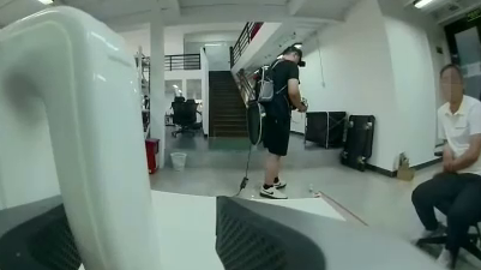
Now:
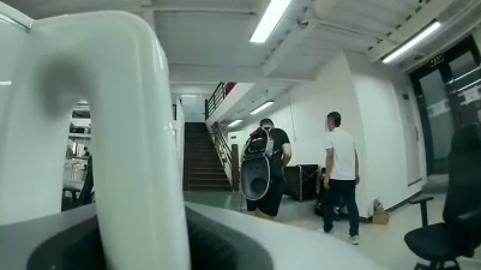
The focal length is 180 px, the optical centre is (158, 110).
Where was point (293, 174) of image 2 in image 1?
[319, 120]
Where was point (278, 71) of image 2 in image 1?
[305, 9]
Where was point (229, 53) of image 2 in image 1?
out of view
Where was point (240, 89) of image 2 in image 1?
[266, 30]
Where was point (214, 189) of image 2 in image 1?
[239, 135]
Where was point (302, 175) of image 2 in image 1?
[330, 122]
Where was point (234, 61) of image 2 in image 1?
out of view
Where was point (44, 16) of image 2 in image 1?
out of view
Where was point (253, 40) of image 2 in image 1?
out of view
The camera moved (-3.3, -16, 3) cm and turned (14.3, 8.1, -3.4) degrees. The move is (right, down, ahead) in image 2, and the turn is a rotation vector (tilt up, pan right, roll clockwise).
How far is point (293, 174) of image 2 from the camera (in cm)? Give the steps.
In image 1: (319, 120)
Lens distortion: too large to triangulate
Depth: about 289.9 cm
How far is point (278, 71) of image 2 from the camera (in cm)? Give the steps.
In image 1: (305, 9)
Lens distortion: too large to triangulate
Depth: about 298.8 cm
